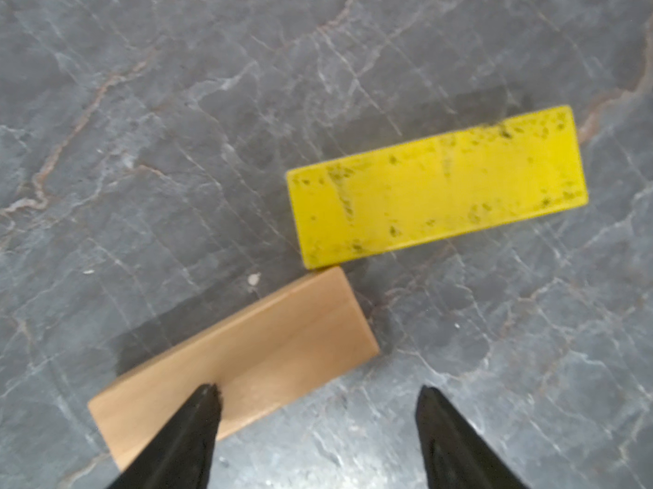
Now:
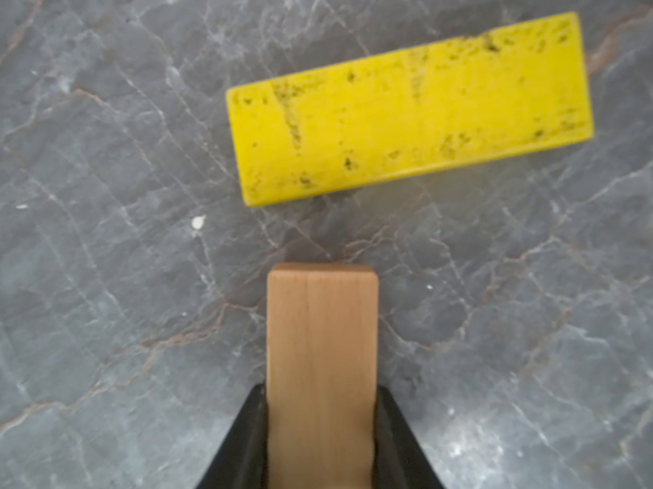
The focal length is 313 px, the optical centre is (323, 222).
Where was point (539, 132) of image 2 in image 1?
[546, 201]
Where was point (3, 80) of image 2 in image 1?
[70, 158]
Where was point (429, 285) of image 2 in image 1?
[457, 324]
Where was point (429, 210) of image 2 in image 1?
[454, 260]
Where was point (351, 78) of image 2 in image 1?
[393, 161]
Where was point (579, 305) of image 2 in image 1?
[581, 334]
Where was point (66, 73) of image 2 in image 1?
[130, 151]
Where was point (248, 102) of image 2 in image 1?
[306, 182]
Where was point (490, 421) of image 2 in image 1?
[512, 437]
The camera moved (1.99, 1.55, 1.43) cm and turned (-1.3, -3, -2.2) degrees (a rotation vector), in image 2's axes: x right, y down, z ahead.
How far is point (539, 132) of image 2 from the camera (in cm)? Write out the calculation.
In image 1: (546, 201)
Lens distortion: small
With the camera's turn undone = (546, 201) rotated by (1.3, 3, 2.2) degrees = (573, 202)
Disparity in y = 202 − 132 = 70 px
Pixels from centre = 202 − 222 = -20 px
Depth = (focal length × move down − pixels from centre × move ahead) / disparity = (313 × 1.55 − (-20) × 1.43) / 70 = (485.15 − (-28.6)) / 70 = 513.75 / 70 = 7.3 cm
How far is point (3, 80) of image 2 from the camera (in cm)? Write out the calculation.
In image 1: (70, 158)
Lens distortion: small, but non-square pixels can throw off triangulation
Depth ≈ 9.9 cm
